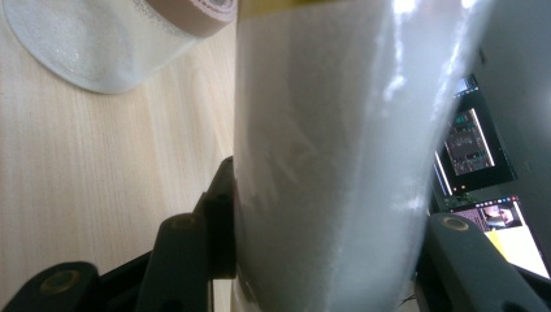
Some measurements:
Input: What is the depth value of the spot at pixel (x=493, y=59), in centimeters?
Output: ~230.1 centimeters
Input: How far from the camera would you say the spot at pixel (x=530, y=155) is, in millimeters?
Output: ~2129 millimeters
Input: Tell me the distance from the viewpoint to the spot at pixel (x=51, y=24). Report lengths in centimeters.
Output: ~13.6 centimeters
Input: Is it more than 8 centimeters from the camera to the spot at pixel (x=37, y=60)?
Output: yes
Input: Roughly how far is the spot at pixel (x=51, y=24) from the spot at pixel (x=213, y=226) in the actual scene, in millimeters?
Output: ~137 millimeters
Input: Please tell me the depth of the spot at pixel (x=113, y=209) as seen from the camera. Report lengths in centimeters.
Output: ~15.8 centimeters
